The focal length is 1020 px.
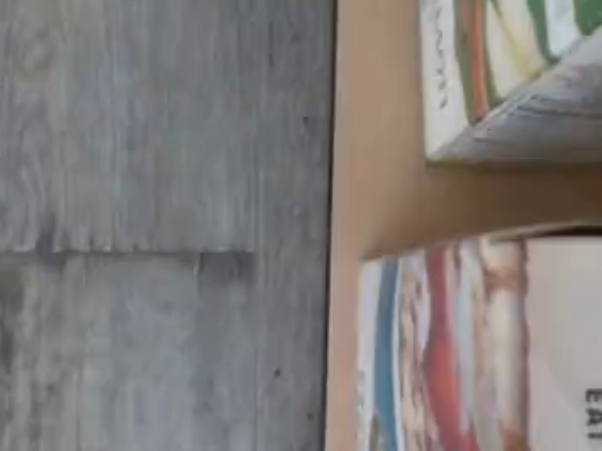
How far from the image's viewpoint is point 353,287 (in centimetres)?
32.4

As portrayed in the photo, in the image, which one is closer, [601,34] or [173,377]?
[601,34]

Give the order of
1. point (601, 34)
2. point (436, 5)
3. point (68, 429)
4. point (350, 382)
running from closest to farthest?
point (601, 34) < point (436, 5) < point (350, 382) < point (68, 429)

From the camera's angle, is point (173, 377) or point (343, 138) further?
point (173, 377)

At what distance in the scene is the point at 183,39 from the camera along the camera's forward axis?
0.416 m

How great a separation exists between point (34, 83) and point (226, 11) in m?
0.080

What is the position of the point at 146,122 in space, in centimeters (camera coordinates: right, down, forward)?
(-6.1, -4.1, 41.3)

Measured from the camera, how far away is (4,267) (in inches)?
16.06

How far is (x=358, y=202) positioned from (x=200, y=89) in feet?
0.372

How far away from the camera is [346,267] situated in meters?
0.328

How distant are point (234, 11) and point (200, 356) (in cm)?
13.9

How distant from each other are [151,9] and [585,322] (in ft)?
1.067

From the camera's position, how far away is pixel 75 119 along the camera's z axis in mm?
413

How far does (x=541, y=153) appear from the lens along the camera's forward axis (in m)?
0.294

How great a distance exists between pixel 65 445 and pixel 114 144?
0.116 m

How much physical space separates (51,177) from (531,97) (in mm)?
249

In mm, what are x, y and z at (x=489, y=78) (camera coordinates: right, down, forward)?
(42, -33, 225)

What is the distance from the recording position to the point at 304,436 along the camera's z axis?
403 mm

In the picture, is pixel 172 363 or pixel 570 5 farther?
pixel 172 363

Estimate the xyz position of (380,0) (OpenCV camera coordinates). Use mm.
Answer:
(26, -74, 333)

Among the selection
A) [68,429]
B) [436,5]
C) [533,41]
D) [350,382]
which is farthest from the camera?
[68,429]

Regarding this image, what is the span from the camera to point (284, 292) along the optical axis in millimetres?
408

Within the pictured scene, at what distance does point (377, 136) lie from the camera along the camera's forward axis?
1.083ft
